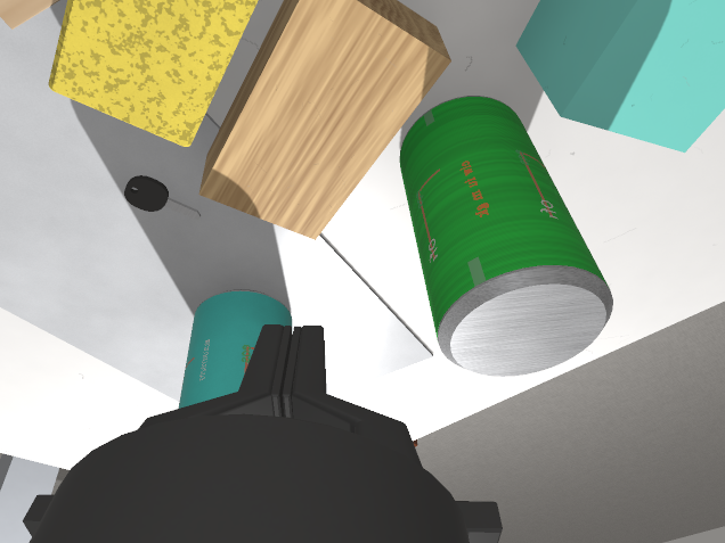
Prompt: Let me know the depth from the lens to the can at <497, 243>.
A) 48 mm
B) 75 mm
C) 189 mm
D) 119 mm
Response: C

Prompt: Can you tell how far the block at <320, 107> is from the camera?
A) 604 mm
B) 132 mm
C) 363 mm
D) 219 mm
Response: D

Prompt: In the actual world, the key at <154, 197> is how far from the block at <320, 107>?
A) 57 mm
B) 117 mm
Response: B

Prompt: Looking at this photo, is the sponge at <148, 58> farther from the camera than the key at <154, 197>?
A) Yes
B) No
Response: B

